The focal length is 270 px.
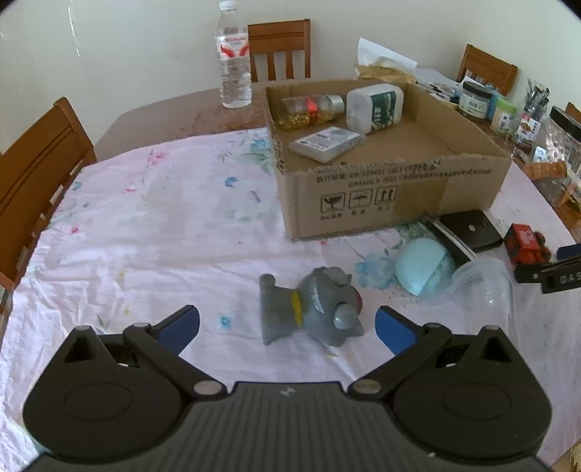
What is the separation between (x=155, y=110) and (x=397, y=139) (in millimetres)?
529

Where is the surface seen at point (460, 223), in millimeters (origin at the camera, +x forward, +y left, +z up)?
(242, -182, 22)

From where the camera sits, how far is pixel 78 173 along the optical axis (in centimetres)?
37.7

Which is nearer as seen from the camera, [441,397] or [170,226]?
[441,397]

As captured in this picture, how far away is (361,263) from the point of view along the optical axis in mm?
229

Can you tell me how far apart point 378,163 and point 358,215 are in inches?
2.11

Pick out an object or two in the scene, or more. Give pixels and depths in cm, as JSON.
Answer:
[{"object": "pale floral cloth", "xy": [145, 232], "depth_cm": 26.0}, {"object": "grey toy", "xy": [316, 305], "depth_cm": 15.7}, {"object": "cardboard box", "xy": [392, 189], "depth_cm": 21.4}, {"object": "brown wooden table", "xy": [163, 120], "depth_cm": 47.5}, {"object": "plain cream wall", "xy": [127, 47], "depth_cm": 84.1}]

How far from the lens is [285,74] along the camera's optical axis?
1.078 meters

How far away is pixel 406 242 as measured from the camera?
0.240 meters

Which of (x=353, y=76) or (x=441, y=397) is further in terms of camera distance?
(x=353, y=76)

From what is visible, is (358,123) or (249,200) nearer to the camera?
(249,200)

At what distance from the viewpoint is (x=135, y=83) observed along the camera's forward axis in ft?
3.252

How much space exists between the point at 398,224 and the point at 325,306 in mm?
140

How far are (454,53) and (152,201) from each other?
169.1 centimetres

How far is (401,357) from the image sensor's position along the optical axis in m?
0.073

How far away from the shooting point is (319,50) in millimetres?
1041

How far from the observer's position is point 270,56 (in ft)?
3.278

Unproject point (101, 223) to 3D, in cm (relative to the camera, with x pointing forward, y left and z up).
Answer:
(27.6, 23.0, 2.5)
